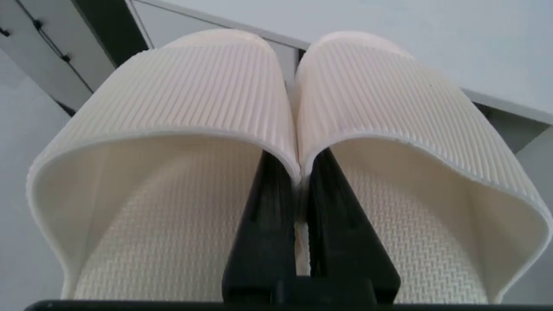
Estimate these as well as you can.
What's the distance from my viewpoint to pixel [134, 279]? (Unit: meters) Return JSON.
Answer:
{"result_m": 0.12}
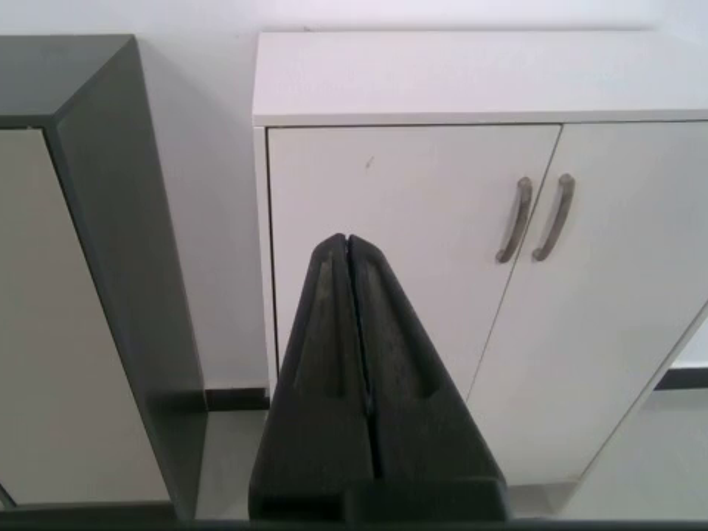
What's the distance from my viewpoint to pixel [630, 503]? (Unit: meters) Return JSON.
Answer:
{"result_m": 1.11}
